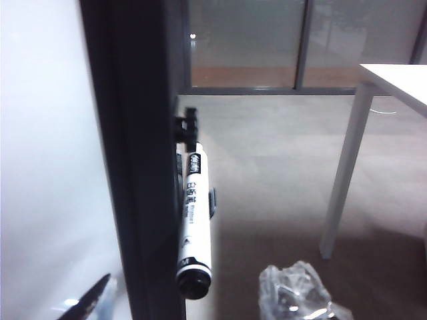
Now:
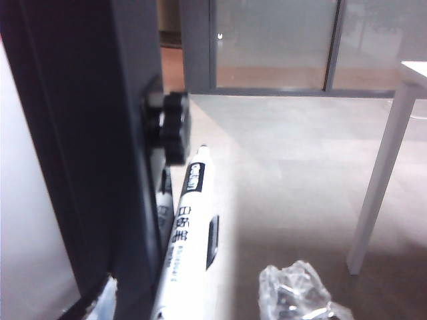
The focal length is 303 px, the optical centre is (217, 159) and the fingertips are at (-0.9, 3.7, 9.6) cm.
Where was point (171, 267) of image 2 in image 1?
[188, 216]
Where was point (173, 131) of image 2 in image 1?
[192, 132]
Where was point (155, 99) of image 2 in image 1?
[179, 112]
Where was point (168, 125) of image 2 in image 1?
[188, 128]
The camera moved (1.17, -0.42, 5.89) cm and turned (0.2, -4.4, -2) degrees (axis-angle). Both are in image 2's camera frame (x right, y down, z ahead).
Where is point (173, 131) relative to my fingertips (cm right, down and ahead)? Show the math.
Match in image 1: (192, 132)
Lens distortion: small
Corrected for the turn = (192, 132) rotated by (-0.2, 4.4, 2) degrees = (216, 133)
Shift in x = 216 - 173 = 43 px
Pixels from centre = 216 - 217 = -1 px
Depth = (focal length * move right - pixels from centre * move ahead) / shift = (303 * 1.17 - (-1) * 5.89) / 43 = (354.51 - (-5.89)) / 43 = 360.4 / 43 = 8.4 cm
Right of the camera = (x - centre x) * depth / focal length = (173 - 217) * 8.4 / 303 = -1.2 cm
Down from the camera = (y - centre y) * depth / focal length = (131 - 159) * 8.4 / 303 = -0.8 cm
From the fingertips = (right, down, depth) - fingertips = (-1.2, -0.8, 8.4) - (-0.9, 3.7, 9.6) = (-0.3, -4.5, -1.2) cm
Would the fingertips close on that exact spot? no
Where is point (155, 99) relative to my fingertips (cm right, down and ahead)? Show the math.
Match in image 1: (179, 112)
Lens distortion: small
Corrected for the turn = (179, 112) rotated by (-0.2, 4.4, 2) degrees = (204, 112)
Shift in x = 204 - 155 = 49 px
Pixels from centre = 204 - 217 = -13 px
Depth = (focal length * move right - pixels from centre * move ahead) / shift = (303 * 1.17 - (-13) * 5.89) / 49 = (354.51 - (-76.57)) / 49 = 431.08 / 49 = 8.8 cm
Right of the camera = (x - centre x) * depth / focal length = (155 - 217) * 8.8 / 303 = -1.8 cm
Down from the camera = (y - centre y) * depth / focal length = (99 - 159) * 8.8 / 303 = -1.7 cm
From the fingertips = (right, down, depth) - fingertips = (-1.8, -1.7, 8.8) - (-0.9, 3.7, 9.6) = (-0.9, -5.4, -0.8) cm
Would the fingertips close on that exact spot? no
